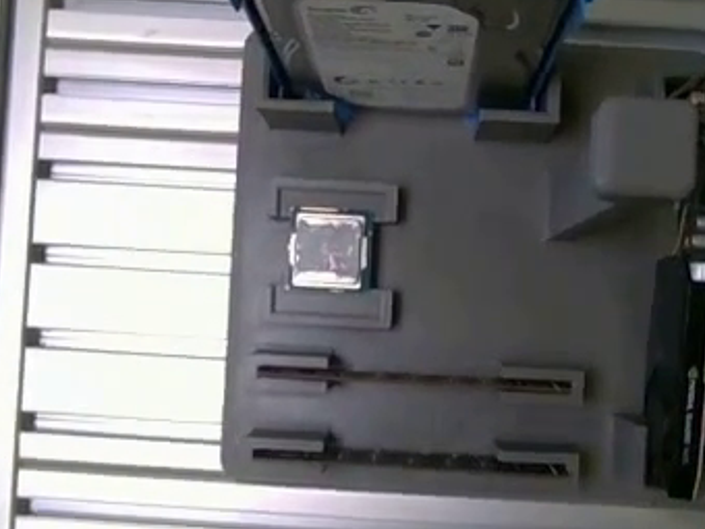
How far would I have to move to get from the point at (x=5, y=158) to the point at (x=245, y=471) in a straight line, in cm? 18.5 cm
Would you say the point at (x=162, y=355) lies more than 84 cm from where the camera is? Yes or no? no
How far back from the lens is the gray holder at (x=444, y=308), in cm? 36.9 cm
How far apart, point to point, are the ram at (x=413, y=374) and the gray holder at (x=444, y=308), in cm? 3.3 cm
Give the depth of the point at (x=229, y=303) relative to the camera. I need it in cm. 37.8 cm
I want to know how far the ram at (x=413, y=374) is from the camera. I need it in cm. 36.7 cm
